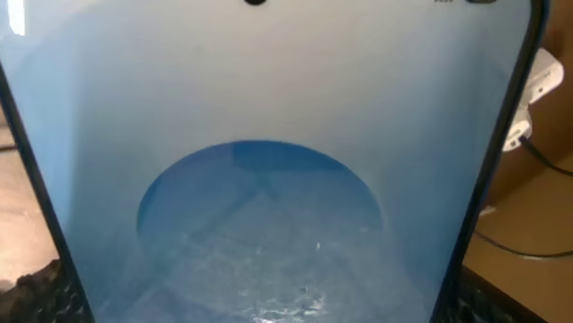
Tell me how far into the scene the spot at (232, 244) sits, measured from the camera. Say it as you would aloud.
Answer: Eight centimetres
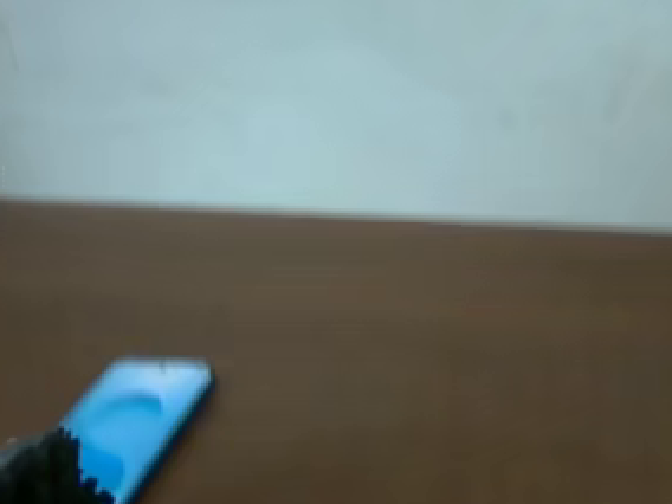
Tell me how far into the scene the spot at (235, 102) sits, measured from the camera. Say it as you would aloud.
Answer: Sixty-nine centimetres
